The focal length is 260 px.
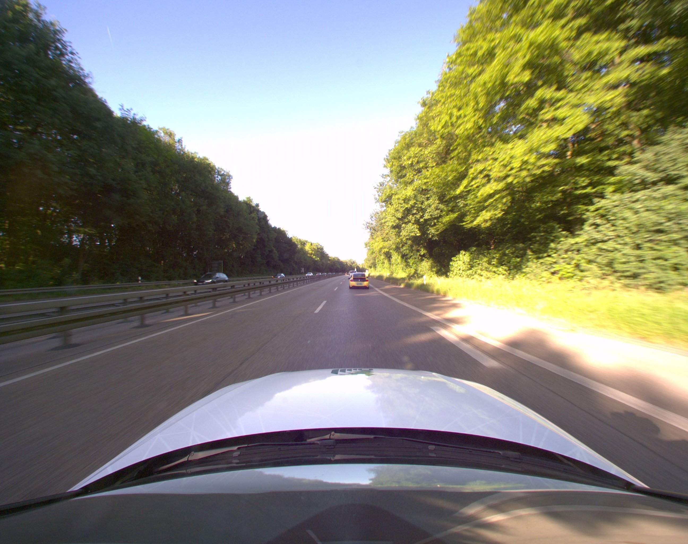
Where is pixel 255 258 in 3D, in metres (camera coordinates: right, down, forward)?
(-22.20, -2.93, 61.02)

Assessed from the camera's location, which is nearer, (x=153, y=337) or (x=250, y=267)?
(x=153, y=337)

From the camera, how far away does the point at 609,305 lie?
20.9 feet

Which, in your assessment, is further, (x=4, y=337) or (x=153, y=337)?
(x=153, y=337)

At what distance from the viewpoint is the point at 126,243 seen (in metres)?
25.8

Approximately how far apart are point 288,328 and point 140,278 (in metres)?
32.5

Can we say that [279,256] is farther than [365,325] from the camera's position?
Yes

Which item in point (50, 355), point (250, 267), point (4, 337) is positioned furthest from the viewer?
point (250, 267)

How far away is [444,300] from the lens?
522 inches

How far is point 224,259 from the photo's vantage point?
4947 centimetres

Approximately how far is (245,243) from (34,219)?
38.8 metres

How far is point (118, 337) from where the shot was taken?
627cm

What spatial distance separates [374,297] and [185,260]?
35.6 meters

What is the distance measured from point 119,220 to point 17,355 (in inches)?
829

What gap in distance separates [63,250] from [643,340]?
49.7 metres

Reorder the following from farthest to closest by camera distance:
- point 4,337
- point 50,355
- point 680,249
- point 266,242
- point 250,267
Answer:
point 266,242, point 250,267, point 680,249, point 50,355, point 4,337

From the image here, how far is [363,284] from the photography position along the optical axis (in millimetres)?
21762

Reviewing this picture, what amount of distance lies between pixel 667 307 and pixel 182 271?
4439 centimetres

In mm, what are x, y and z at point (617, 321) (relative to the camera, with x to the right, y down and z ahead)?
(6275, 1173, 6013)

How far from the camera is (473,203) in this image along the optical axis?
13.3 m

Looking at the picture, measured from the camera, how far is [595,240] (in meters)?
10.3

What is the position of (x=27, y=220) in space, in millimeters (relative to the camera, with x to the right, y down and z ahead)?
(-25037, -3847, 20056)

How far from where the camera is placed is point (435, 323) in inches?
303
